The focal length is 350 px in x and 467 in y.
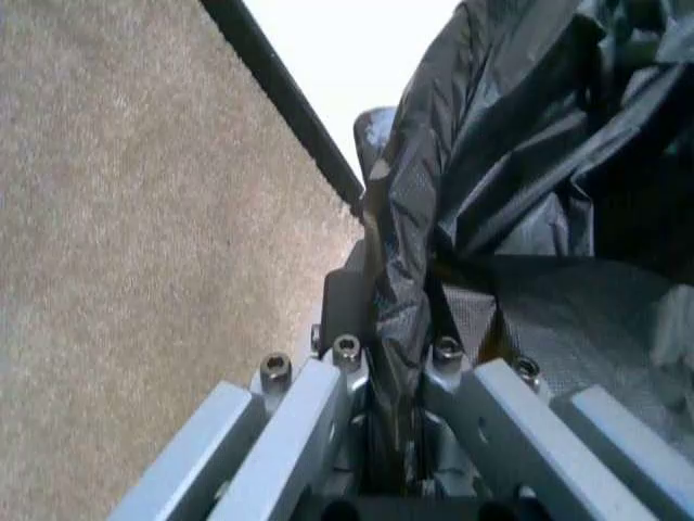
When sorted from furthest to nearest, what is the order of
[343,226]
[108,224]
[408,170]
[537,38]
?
[343,226]
[108,224]
[537,38]
[408,170]

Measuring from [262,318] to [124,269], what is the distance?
0.19 m

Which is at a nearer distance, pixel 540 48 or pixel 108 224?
pixel 540 48

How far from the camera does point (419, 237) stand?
0.332ft

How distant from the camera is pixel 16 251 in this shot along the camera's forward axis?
0.30 meters

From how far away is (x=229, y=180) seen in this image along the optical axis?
472 millimetres

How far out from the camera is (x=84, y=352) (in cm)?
33.5

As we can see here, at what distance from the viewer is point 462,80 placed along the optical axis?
0.12 metres

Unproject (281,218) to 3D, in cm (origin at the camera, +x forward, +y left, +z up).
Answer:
(54.2, 9.9, 5.1)

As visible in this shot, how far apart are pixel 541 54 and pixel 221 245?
0.41 meters

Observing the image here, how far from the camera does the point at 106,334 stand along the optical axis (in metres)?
0.35

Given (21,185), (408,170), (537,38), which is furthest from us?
(21,185)

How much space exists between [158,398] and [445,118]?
39.6 cm

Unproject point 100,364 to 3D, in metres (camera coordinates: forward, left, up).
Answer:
(0.345, 0.244, -0.076)

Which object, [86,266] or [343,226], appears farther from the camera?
[343,226]

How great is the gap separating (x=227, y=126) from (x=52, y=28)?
18.7 cm

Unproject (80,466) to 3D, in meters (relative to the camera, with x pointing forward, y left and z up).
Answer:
(0.330, 0.252, -0.145)

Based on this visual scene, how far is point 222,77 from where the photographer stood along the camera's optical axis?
1.528ft

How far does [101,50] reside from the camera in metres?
0.36

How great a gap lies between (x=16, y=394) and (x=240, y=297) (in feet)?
0.77

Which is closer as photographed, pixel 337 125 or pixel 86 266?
pixel 86 266

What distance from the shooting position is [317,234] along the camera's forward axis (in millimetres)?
606

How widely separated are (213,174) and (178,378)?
194mm
